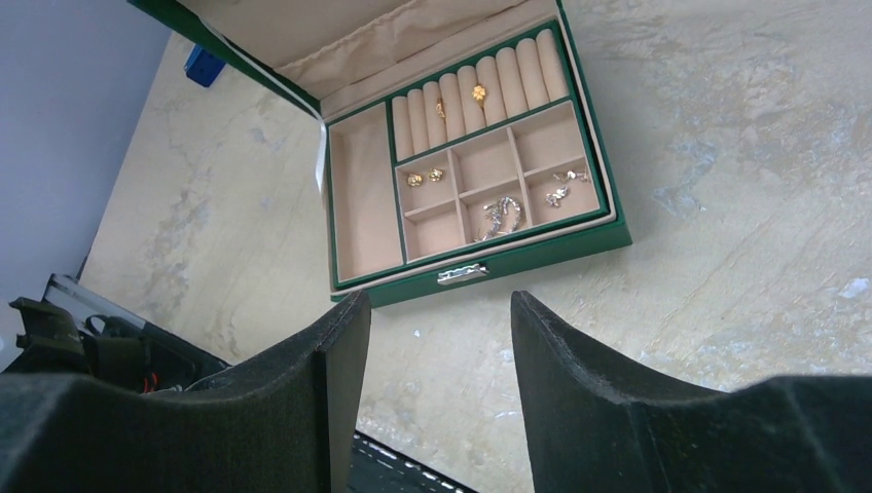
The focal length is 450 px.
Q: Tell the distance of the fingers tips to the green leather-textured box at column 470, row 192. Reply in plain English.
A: 19 centimetres in a straight line.
